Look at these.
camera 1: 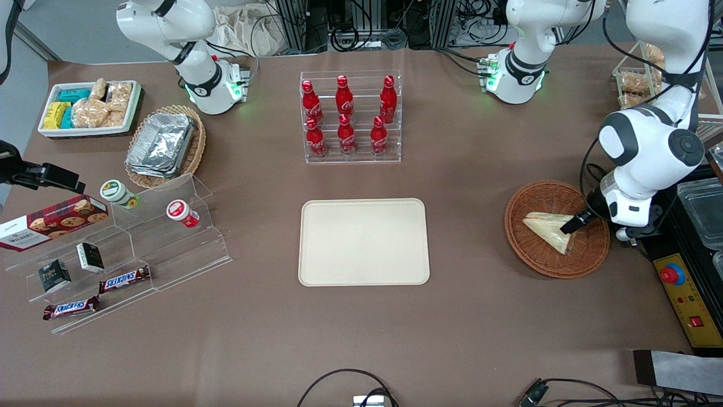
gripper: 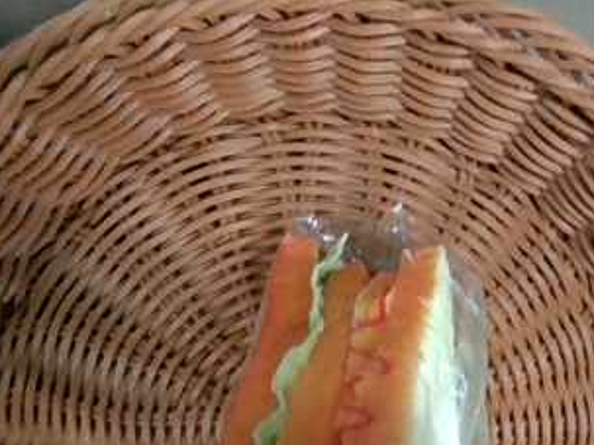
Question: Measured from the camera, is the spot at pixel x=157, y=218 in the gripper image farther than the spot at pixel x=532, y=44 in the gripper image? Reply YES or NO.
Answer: YES.

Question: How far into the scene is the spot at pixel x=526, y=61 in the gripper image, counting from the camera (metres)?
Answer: 0.204m.

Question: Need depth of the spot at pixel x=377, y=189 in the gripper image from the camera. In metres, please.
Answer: 0.248m.

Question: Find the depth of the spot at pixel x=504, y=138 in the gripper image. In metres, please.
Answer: 0.235m.

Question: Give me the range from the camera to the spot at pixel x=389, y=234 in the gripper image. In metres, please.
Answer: 0.243m.

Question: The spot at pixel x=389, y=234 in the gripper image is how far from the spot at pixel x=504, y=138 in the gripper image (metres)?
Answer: 0.047m.

